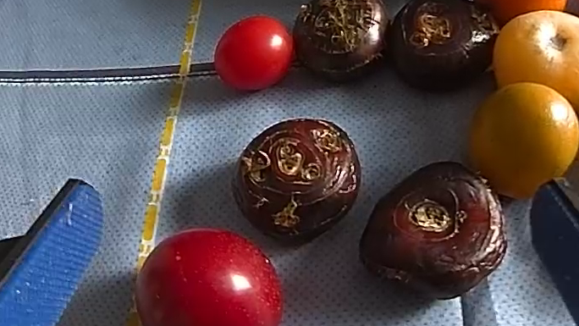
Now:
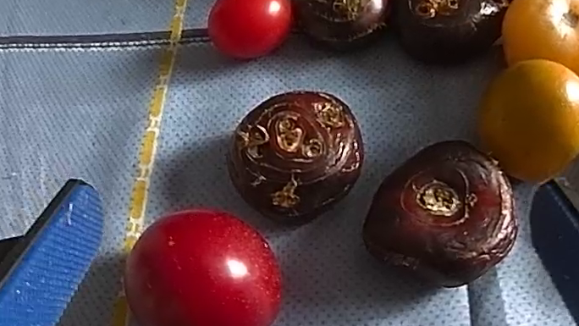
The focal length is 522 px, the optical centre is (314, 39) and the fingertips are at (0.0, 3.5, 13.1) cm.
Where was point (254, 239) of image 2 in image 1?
[256, 255]
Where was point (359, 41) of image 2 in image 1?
[357, 71]
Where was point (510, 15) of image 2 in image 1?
[500, 42]
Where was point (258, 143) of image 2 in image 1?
[260, 168]
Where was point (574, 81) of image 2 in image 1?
[559, 102]
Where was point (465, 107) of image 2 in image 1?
[457, 130]
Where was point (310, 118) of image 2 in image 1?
[309, 143]
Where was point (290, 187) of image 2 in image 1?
[290, 208]
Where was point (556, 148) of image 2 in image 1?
[543, 166]
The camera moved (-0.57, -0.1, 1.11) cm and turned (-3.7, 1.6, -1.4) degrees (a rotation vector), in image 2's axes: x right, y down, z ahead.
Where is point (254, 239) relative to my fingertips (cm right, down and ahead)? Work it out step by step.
In image 1: (256, 255)
Lens distortion: too large to triangulate
Depth by eye ≈ 12.3 cm
Right of the camera ≈ -1.5 cm
Down from the camera ≈ 5.0 cm
Offset = (right, down, depth) − fingertips = (-1.5, 5.0, 12.3) − (0.0, 3.5, 13.1) = (-1.5, 1.5, -0.8) cm
Between the fingers? maybe
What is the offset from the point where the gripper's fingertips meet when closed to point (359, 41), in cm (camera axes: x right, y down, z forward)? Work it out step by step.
In image 1: (357, 71)
Lens distortion: small
With the camera's turn undone = (357, 71) rotated by (3.7, -1.6, 1.4) degrees = (342, 38)
Disparity in x = 342 − 359 = -17 px
Pixels from centre = 342 − 314 = 28 px
Depth = (focal length × move right − pixels from centre × move ahead) / disparity = (522 × (-0.57) − 28 × 1.11) / (-17) = (-297.54 − 31.08) / (-17) = -328.62 / (-17) = 19.3 cm
Right of the camera = (x − centre x) × depth / focal length = (359 − 314) × 19.3 / 522 = 1.7 cm
Down from the camera = (y − centre y) × depth / focal length = (41 − 39) × 19.3 / 522 = 0.1 cm
Offset = (right, down, depth) − fingertips = (1.7, 0.1, 19.3) − (0.0, 3.5, 13.1) = (1.7, -3.4, 6.2) cm
Between the fingers? no
